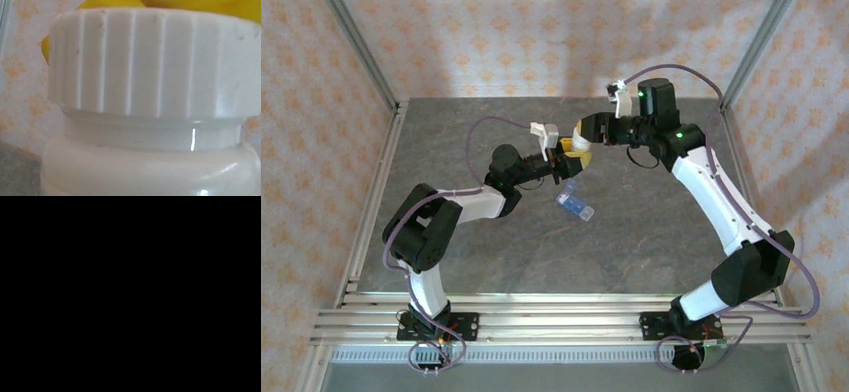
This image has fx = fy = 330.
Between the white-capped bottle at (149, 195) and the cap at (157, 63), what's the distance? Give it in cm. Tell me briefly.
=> Roughly 1.8 cm in a straight line.
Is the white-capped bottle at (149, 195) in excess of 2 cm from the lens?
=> yes
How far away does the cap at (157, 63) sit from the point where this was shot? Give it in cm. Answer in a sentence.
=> That's 4.5 cm.
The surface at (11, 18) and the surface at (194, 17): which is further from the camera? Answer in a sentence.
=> The surface at (11, 18) is deeper.
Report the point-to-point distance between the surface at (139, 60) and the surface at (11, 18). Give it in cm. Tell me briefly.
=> 70.5 cm or so.
